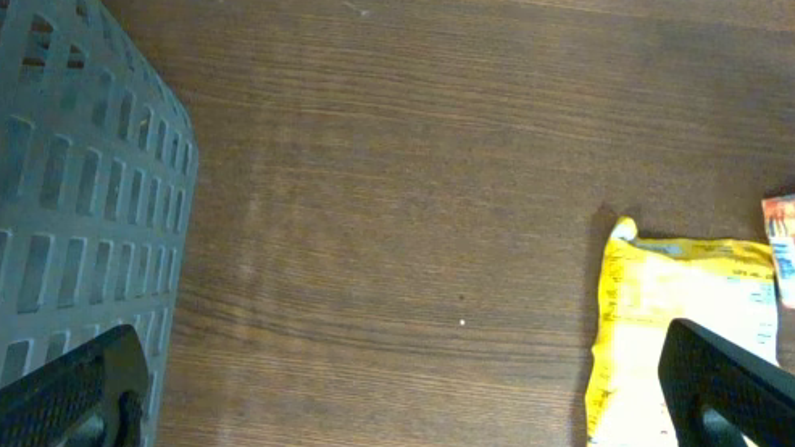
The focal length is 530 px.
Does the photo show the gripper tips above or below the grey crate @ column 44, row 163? below
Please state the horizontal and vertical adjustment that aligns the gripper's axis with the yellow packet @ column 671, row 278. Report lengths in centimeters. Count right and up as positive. +17.6, -14.5
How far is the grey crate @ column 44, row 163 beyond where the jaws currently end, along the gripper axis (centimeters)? 10.4
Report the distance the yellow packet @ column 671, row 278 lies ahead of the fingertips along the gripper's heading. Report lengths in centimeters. 20.7
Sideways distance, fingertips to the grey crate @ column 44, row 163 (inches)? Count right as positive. -5.3
